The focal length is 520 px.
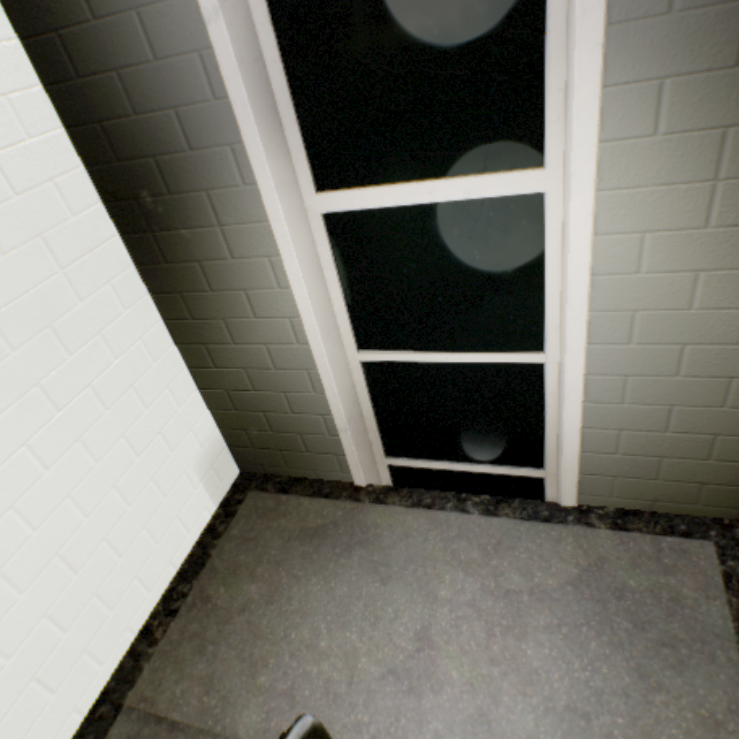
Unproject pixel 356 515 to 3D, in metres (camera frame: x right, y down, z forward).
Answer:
(-0.08, 0.89, 3.12)

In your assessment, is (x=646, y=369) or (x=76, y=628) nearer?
(x=646, y=369)

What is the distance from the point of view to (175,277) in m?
2.72

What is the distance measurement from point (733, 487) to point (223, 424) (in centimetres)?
288

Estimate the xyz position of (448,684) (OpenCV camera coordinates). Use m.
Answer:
(0.35, 1.41, 2.25)

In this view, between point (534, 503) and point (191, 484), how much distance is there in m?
2.06

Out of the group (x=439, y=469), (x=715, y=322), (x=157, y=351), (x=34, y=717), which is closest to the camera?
(x=715, y=322)

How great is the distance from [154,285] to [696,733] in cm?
316

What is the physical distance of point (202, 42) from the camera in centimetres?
198

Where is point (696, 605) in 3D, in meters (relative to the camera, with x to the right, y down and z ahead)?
(1.49, 1.08, 2.30)

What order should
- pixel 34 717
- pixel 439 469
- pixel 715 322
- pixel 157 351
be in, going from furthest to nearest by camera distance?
pixel 439 469, pixel 157 351, pixel 34 717, pixel 715 322

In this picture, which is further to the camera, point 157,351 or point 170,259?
point 157,351

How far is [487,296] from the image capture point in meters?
2.47

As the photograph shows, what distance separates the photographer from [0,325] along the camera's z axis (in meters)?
2.11

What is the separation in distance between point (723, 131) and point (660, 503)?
184 cm

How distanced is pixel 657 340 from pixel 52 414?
264 centimetres

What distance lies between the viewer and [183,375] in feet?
10.2

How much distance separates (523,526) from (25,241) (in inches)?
109

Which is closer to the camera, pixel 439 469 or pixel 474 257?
pixel 474 257

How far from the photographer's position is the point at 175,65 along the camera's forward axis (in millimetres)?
2062

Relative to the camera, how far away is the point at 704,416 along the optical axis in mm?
2297

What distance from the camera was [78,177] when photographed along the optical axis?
8.03ft

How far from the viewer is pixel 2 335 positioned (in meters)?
2.12
